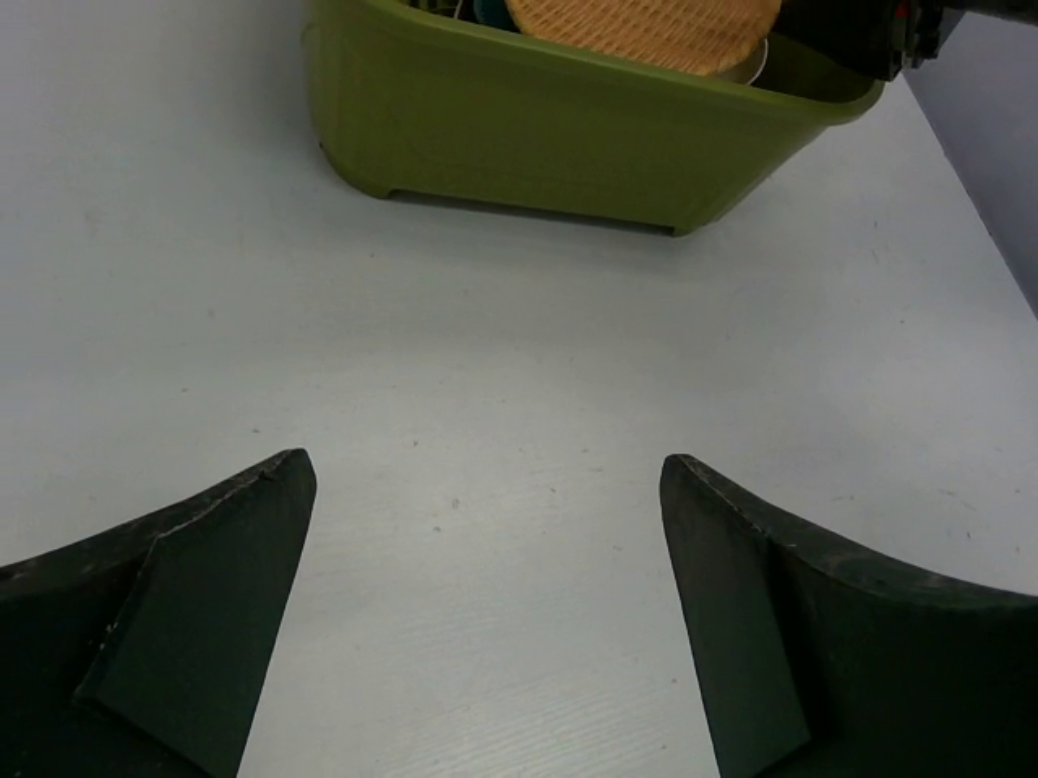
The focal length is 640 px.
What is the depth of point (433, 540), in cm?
38.2
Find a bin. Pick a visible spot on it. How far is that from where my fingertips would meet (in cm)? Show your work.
Where the fingertips would meet: at (483, 466), depth ≈ 14.9 cm
Bin: at (430, 104), depth ≈ 36.0 cm
Forward = object depth - fingertip depth = 36.0 - 14.9 = 21.1 cm
Right of the fingertips ≈ -3.8 cm
Down from the fingertips ≈ -18.2 cm
Total distance = √(forward² + right² + down²) = √(21.1² + (-3.8)² + (-18.2)²) = 28.1 cm
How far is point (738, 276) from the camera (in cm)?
53.9
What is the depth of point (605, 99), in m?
0.361
